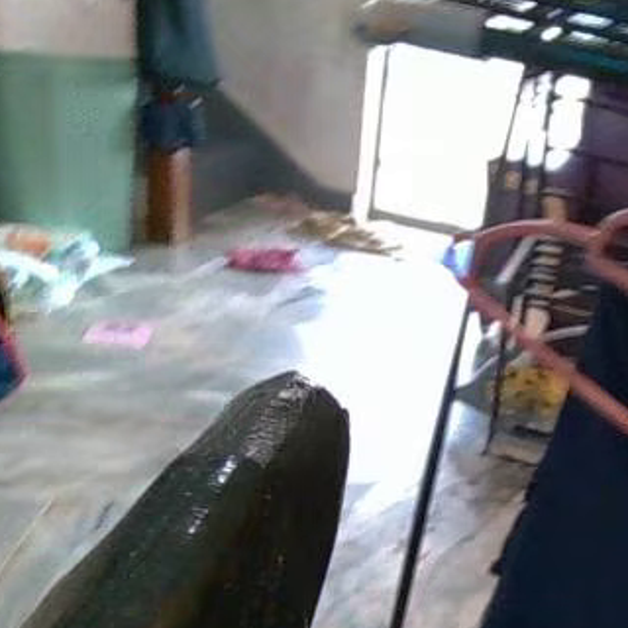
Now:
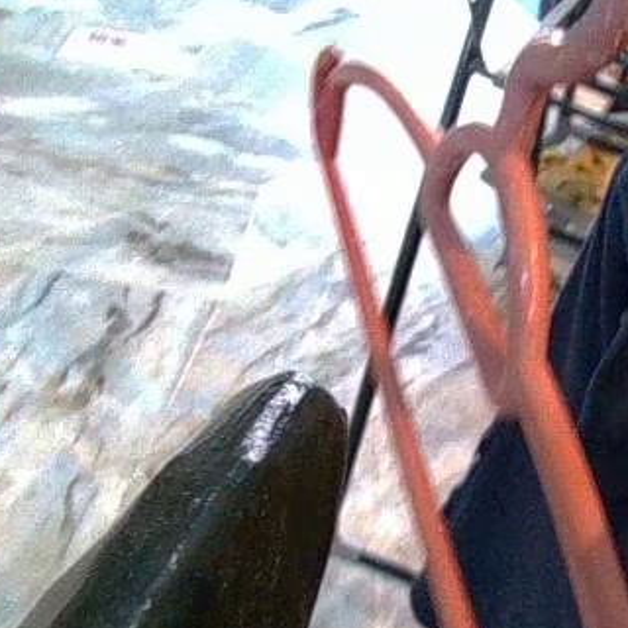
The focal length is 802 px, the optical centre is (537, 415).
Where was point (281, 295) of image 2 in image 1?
hidden
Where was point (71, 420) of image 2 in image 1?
hidden
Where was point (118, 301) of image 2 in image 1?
hidden
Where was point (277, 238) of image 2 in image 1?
hidden
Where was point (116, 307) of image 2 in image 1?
hidden
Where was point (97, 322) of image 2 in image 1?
hidden
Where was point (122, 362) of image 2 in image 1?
hidden
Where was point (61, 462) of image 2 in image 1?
out of view
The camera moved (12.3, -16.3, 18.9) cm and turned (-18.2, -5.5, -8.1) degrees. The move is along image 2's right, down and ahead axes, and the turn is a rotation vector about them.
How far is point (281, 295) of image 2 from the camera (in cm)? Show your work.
Match in image 1: hidden, so can't triangulate
Depth by eye ≈ 116.5 cm
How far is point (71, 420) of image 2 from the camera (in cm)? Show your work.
Match in image 1: hidden, so can't triangulate
Depth by eye ≈ 94.7 cm
